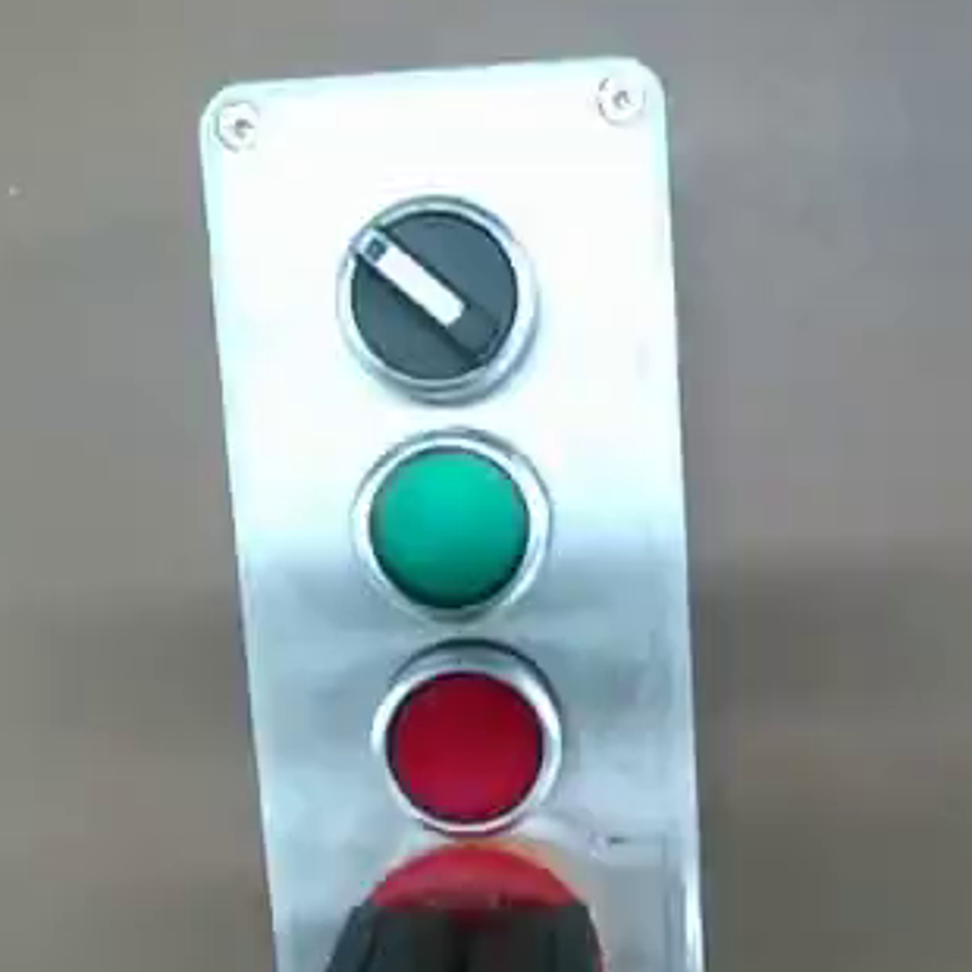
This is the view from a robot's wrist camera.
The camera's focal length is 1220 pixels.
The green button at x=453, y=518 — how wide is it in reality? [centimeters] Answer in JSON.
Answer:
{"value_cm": 2.4}
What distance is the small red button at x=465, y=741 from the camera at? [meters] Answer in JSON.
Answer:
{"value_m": 0.183}
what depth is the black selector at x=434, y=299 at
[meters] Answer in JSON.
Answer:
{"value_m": 0.173}
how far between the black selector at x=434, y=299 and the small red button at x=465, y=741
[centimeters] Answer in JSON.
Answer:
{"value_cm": 6.5}
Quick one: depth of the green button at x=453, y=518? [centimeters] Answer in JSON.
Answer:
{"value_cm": 18.0}
